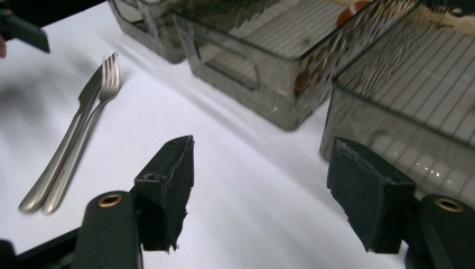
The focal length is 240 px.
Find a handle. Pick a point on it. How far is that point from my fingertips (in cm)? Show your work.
Where the fingertips would meet: pixel (256, 148), depth ≈ 11.2 cm
Handle: pixel (52, 204), depth ≈ 20.2 cm
Ahead = object depth − fingertip depth = 20.2 − 11.2 = 9.0 cm
Right of the fingertips ≈ -16.4 cm
Down from the fingertips ≈ 5.2 cm
Distance = √(ahead² + right² + down²) = √(9.0² + (-16.4)² + 5.2²) = 19.4 cm
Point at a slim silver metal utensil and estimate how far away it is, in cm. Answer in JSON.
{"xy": [31, 202], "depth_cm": 20.4}
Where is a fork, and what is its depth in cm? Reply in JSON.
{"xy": [111, 74], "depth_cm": 30.5}
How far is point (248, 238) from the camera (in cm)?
16.6
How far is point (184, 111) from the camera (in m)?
0.25
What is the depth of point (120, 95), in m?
0.28
